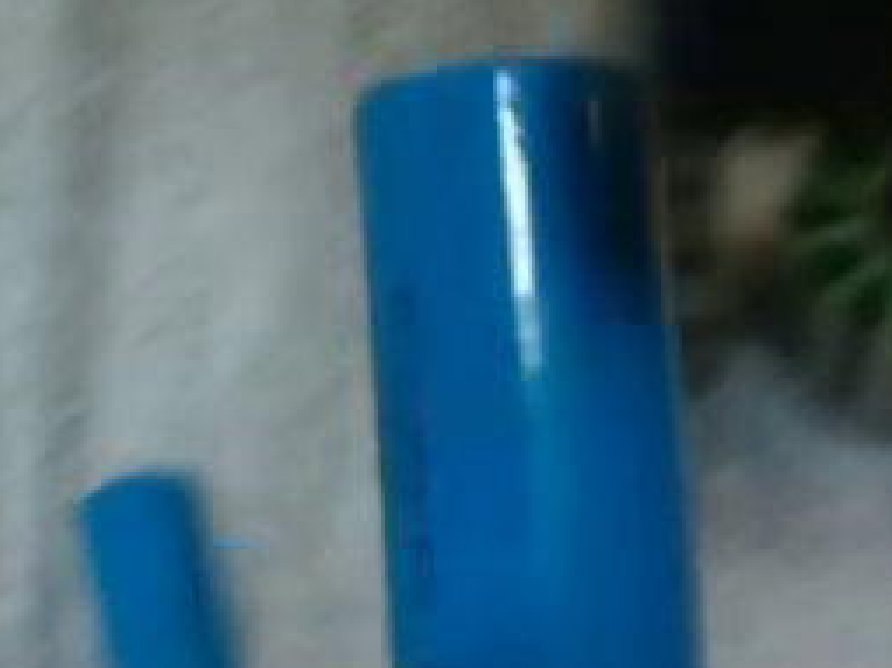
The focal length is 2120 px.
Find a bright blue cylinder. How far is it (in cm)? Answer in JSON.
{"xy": [529, 547], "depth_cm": 9.8}
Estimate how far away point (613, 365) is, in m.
0.100
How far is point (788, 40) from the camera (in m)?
0.112
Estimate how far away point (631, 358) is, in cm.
10.1
